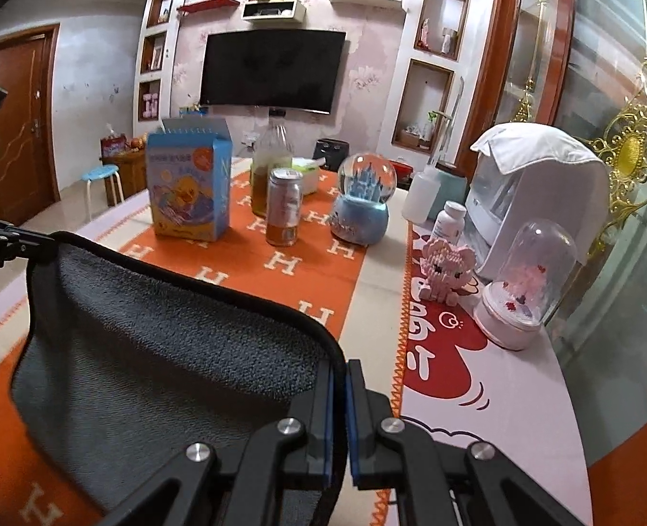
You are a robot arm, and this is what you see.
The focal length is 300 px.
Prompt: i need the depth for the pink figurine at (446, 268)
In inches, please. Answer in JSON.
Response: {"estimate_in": 15.0}

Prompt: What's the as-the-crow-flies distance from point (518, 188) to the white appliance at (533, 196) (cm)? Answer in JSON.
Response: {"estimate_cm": 2.7}

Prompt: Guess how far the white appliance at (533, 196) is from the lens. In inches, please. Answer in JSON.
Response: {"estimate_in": 14.2}

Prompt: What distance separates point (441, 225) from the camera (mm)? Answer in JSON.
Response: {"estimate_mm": 490}

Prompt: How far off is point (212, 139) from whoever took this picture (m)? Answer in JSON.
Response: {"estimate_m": 0.364}

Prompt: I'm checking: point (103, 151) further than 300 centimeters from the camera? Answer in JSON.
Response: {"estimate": false}

